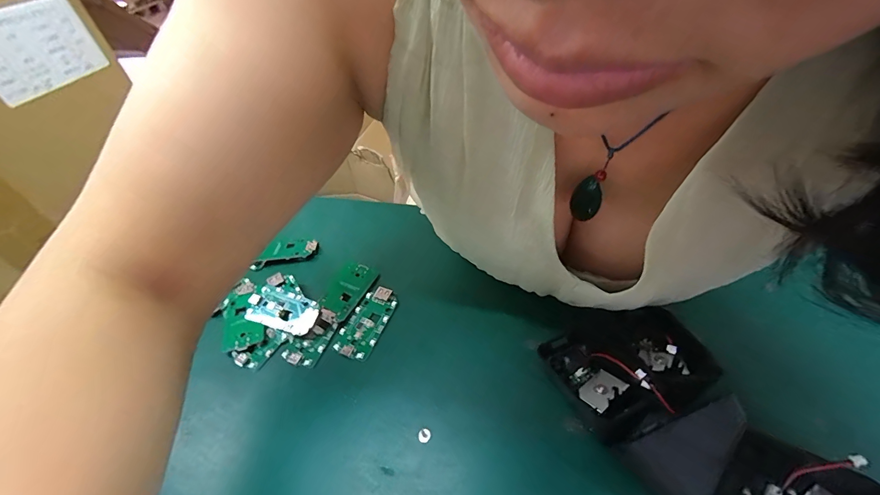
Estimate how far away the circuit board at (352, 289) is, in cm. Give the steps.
Edges: (375, 270), (337, 321)
Actual size ≈ 5.5 cm
Size in pixels = √((375 − 337)² + (321 − 270)²) = 64 px
Focal length ≈ 380 px
Distance = focal length × actual size ÷ size in pixels = 380 × 5.5 ÷ 64 = 32.7 cm
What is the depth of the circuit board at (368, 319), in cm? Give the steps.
Edges: (386, 287), (344, 356)
Actual size ≈ 6.5 cm
Size in pixels = √((386 − 344)² + (356 − 287)²) = 81 px
Distance = focal length × actual size ÷ size in pixels = 380 × 6.5 ÷ 81 = 30.5 cm
